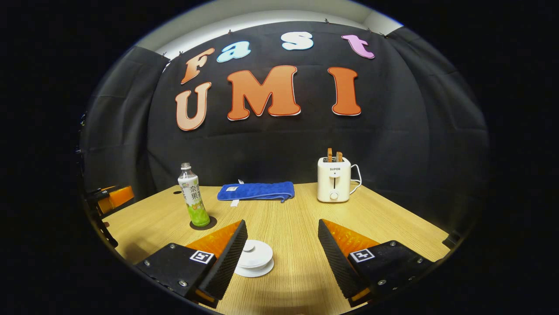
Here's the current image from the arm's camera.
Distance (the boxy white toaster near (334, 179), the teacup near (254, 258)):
0.394 metres
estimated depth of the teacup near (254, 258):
0.163 metres
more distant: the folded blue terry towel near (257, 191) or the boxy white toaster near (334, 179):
The folded blue terry towel
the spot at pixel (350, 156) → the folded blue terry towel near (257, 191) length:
0.526 metres
